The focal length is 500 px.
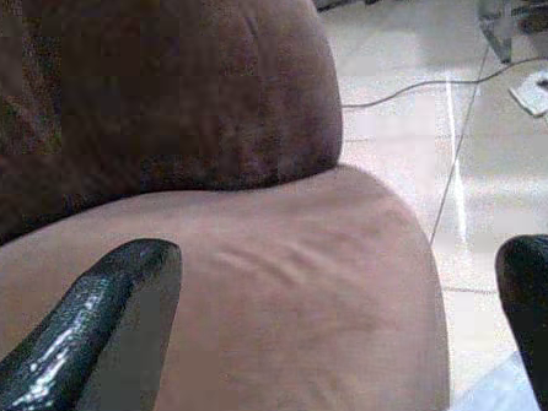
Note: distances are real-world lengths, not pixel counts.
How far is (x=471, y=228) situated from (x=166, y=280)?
0.920m

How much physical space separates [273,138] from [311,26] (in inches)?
4.39

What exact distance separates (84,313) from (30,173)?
0.564 meters

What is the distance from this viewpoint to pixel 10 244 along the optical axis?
0.552 metres

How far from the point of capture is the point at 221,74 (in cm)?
47.8

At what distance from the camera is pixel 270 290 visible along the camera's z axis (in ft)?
1.174

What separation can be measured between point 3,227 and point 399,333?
1.523 feet

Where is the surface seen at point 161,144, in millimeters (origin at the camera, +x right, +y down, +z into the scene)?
(-120, -65, 547)

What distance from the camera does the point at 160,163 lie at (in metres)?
0.564

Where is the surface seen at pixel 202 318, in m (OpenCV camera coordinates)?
(-0.048, 0.077, 0.342)

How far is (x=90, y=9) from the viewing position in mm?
513

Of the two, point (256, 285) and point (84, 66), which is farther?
point (84, 66)

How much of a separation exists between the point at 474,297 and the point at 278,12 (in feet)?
1.833

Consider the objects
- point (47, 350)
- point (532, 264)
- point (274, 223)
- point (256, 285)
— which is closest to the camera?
point (47, 350)

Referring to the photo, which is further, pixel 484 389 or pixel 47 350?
pixel 484 389

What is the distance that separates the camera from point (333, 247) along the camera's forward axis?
15.69 inches

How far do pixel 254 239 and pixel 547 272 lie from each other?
34.1cm

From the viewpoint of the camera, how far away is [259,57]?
18.40 inches

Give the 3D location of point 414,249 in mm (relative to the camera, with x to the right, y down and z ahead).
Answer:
(115, 36, 404)

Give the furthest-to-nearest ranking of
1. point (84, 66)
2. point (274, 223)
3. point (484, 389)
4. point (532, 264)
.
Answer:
point (84, 66) > point (274, 223) > point (484, 389) > point (532, 264)

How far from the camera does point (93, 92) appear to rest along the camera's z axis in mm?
544

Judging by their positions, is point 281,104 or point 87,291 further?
point 281,104

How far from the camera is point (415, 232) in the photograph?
426mm
